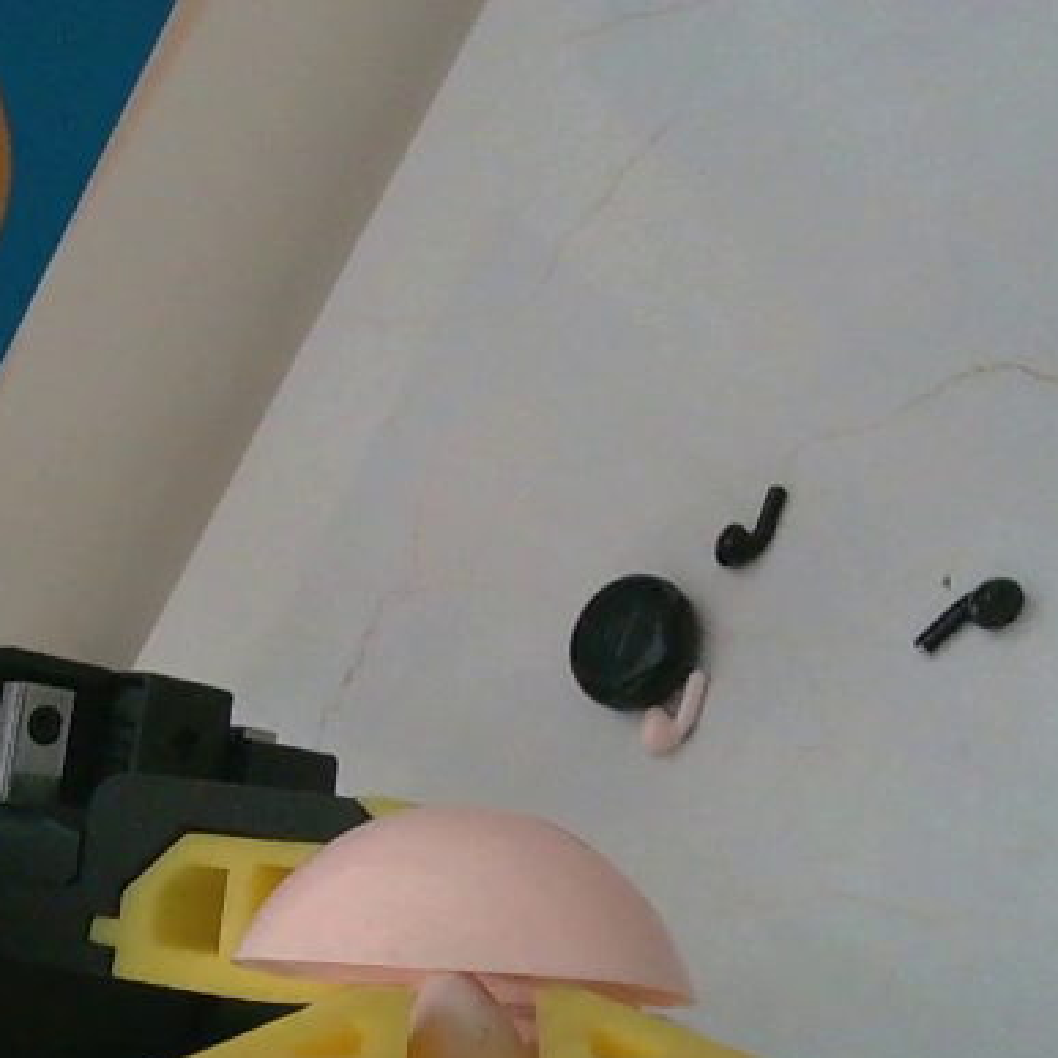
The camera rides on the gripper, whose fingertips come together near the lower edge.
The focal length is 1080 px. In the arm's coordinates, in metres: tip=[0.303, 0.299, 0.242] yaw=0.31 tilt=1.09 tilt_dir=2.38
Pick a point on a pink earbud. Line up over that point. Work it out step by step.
Pink earbud: pixel (474, 1056)
Spot straight below the gripper: (480, 1041)
Error right in the picture ~ 0.003 m
Error up in the picture ~ -0.001 m
Picture right, in the arm's axes = (cos(yaw), sin(yaw)) = (cos(0.31), sin(0.31)) = (0.952, 0.305)
Picture up, in the arm's axes = (-sin(yaw), cos(yaw)) = (-0.305, 0.952)
Move = error right * picture right + error up * picture up = 0.003 * (0.952, 0.305) + (-0.001) * (-0.305, 0.952) = (0.003, 0.000) m
Goal = tip + move = (0.303, 0.299) + (0.003, 0.000) = (0.306, 0.299) m
Length of the move = sqrt(0.003**2 + 0.000**2) = 0.003 m
Lined up already (within 0.02 m)? 0.003 < 0.02, so yes
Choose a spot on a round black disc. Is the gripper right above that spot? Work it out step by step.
Round black disc: pixel (638, 646)
Spot straight below the gripper: (480, 1041)
Error right in the picture ~ -0.116 m (as if seen from straight overhead; perspective puts the point's pixel right of the landing spot)
Error up in the picture ~ 0.147 m
Picture right, in the arm's axes = (cos(yaw), sin(yaw)) = (cos(0.31), sin(0.31)) = (0.952, 0.305)
Picture up, in the arm's axes = (-sin(yaw), cos(yaw)) = (-0.305, 0.952)
Move = error right * picture right + error up * picture up = -0.116 * (0.952, 0.305) + 0.147 * (-0.305, 0.952) = (-0.155, 0.105) m
Goal = tip + move = (0.303, 0.299) + (-0.155, 0.105) = (0.148, 0.404) m
Length of the move = sqrt((-0.155)**2 + 0.105**2) = 0.187 m
Lined up (within 0.02 m)? 0.187 >= 0.02, so no
